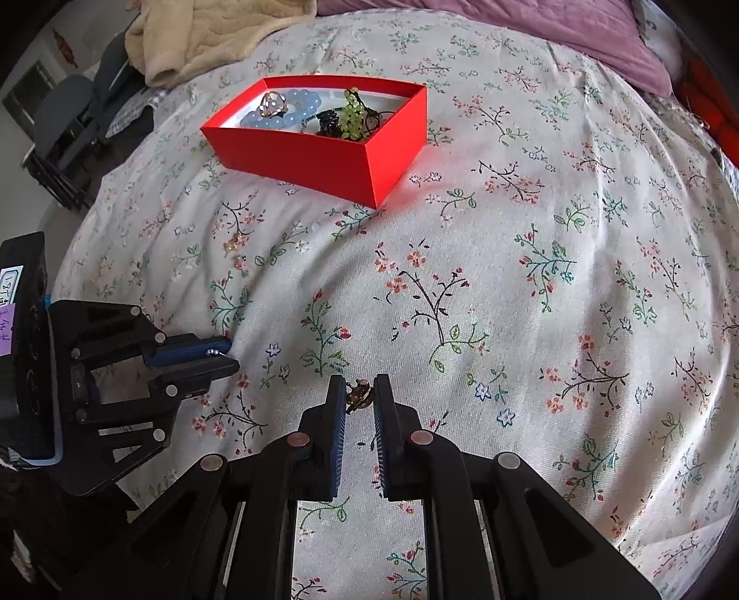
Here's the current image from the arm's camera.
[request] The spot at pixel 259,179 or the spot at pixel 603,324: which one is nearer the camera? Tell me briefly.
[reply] The spot at pixel 603,324 sits closer.
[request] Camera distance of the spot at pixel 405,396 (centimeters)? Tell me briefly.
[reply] It's about 13.8 cm away.
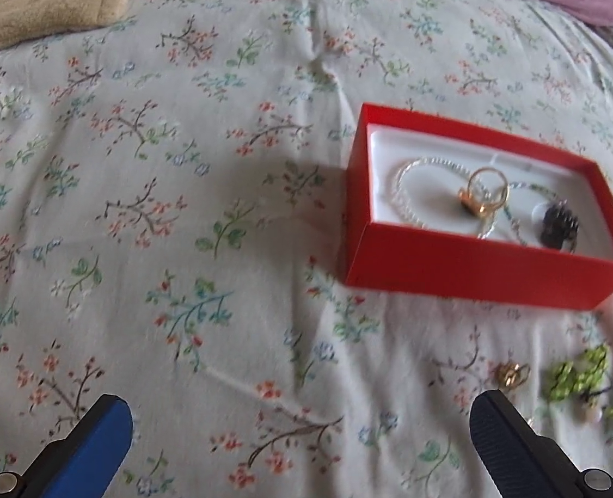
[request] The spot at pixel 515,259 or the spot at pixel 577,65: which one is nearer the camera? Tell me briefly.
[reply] The spot at pixel 515,259 sits closer.
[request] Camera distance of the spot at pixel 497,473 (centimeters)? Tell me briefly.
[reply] It's about 8.0 cm away.
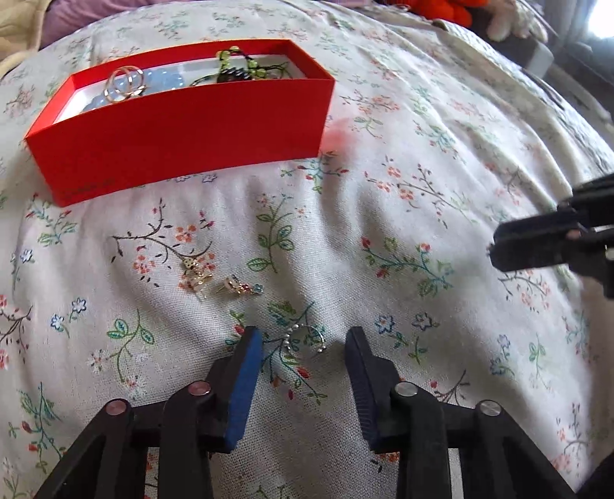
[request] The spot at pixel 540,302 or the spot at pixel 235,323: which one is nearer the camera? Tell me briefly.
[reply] The spot at pixel 235,323 sits closer.
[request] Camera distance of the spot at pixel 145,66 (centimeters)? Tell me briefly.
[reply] It's about 15.1 cm away.
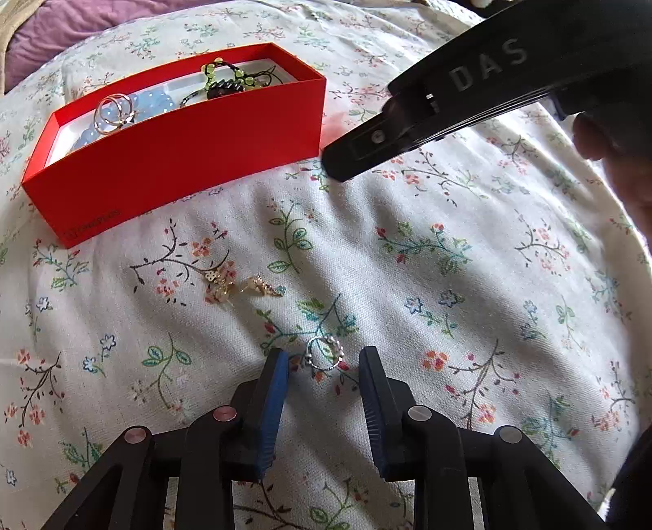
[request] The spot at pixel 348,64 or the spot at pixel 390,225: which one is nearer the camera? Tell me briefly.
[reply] The spot at pixel 390,225 sits closer.
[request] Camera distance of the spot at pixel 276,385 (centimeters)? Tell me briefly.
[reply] It's about 9.2 cm away.
